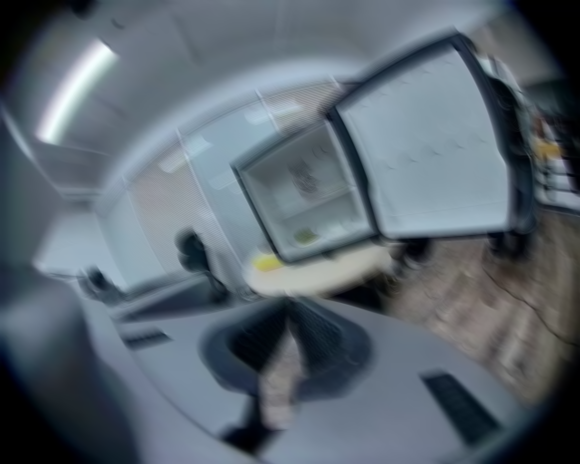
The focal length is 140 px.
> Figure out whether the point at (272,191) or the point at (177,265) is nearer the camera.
The point at (272,191).
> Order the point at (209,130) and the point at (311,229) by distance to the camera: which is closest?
The point at (311,229).
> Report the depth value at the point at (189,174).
4.5 ft.
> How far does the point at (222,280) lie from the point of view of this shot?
5.3 ft.
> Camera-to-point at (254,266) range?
2.5 ft.
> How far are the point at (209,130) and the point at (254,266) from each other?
5.7 ft.
